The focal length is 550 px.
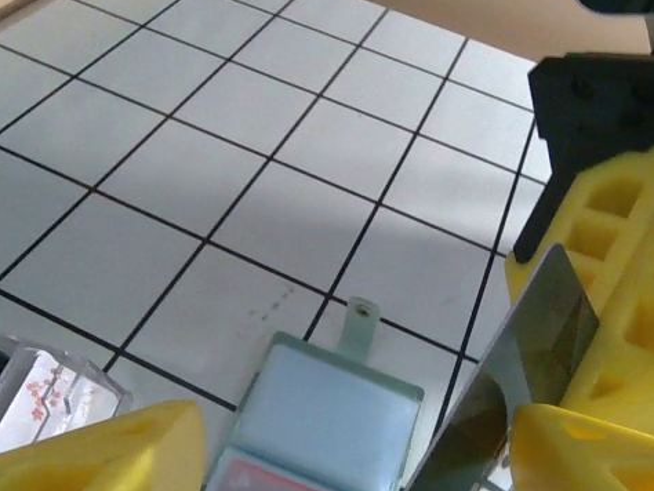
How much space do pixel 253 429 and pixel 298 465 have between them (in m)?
0.032

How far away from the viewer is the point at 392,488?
307 millimetres

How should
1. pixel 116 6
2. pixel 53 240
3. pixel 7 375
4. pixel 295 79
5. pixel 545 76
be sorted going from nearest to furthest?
pixel 545 76, pixel 7 375, pixel 53 240, pixel 295 79, pixel 116 6

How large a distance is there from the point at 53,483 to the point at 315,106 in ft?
1.537

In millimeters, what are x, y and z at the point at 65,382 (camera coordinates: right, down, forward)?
(-139, 73, 296)

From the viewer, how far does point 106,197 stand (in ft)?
1.376

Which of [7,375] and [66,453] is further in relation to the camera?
[7,375]

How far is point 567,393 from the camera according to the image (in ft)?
0.347

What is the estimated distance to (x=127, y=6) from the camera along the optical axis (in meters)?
0.573

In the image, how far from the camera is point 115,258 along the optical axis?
38.9 centimetres

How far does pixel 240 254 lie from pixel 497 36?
454mm

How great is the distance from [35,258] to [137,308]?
8.3 cm

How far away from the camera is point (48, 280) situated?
0.372m

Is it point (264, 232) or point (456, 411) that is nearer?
point (456, 411)

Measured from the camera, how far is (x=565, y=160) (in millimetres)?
130

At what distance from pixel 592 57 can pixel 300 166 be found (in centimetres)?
33.7

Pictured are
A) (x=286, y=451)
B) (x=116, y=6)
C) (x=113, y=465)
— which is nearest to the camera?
(x=113, y=465)

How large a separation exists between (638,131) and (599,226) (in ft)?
0.090

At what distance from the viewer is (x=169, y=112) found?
1.584ft

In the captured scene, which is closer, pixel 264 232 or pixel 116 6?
pixel 264 232

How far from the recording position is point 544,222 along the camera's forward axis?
0.126 metres

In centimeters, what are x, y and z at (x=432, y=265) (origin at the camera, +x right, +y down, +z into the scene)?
(8.1, 1.5, 41.6)

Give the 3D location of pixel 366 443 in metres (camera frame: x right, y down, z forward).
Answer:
(0.023, 0.114, 0.316)
